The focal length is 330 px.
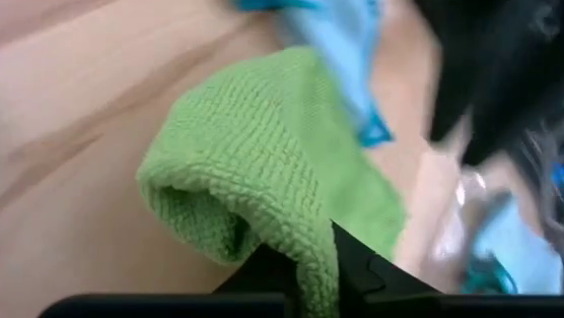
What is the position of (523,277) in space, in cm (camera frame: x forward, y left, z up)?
(33.4, -24.4, -12.0)

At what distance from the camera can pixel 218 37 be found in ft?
0.64

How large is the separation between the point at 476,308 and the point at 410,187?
27.0 cm

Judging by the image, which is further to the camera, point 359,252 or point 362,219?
point 362,219

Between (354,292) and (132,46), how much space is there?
0.15m

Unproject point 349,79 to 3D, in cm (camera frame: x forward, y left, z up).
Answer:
(25.0, -5.0, 5.9)

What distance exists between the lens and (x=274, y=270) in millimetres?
65

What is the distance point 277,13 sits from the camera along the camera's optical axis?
23.7 cm

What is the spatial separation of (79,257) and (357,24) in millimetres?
268

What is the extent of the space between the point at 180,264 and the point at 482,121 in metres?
0.14

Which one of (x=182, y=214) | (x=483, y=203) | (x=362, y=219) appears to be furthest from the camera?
(x=483, y=203)

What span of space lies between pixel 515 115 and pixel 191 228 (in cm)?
12.5

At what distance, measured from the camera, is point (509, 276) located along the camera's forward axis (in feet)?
0.88

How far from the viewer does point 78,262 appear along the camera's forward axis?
0.11 m

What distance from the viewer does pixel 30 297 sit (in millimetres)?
102

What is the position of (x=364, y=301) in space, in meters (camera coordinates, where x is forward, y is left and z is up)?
(0.055, -0.014, -0.024)

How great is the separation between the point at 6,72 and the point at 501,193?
1.468 feet

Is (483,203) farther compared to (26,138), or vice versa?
(483,203)

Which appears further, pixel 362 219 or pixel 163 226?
pixel 362 219

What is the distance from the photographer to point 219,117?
0.330 feet

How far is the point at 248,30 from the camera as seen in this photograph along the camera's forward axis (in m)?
0.21

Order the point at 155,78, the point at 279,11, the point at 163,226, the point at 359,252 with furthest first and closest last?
1. the point at 279,11
2. the point at 155,78
3. the point at 163,226
4. the point at 359,252

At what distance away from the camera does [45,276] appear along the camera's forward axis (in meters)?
0.11
